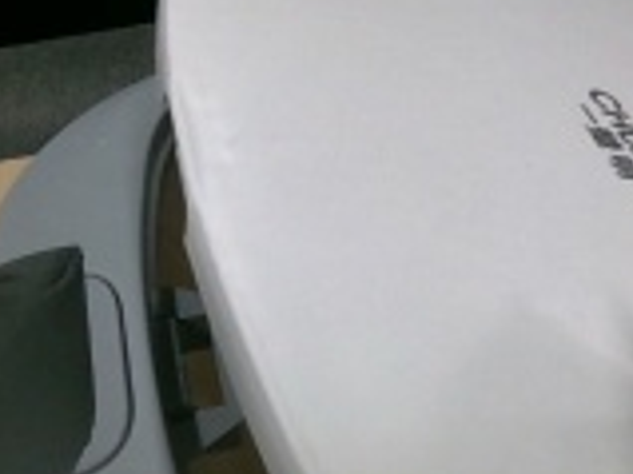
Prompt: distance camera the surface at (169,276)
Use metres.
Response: 0.170

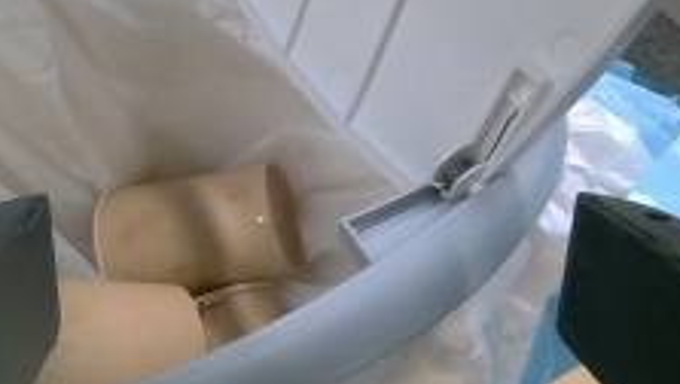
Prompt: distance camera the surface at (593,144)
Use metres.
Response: 0.158

